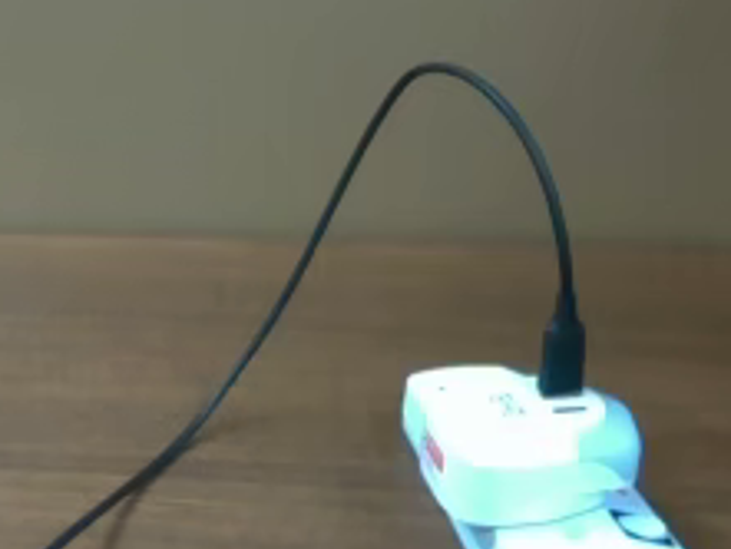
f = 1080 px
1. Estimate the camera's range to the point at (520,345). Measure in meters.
Maybe 0.544 meters.
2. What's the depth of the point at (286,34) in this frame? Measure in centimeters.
I'd estimate 60.1 centimeters.
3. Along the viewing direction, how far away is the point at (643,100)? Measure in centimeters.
Close to 64.2 centimeters.
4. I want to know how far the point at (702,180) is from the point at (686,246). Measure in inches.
Best guess: 1.6 inches.
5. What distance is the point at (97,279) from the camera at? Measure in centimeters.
Maybe 57.8 centimeters.
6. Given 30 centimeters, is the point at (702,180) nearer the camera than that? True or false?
false
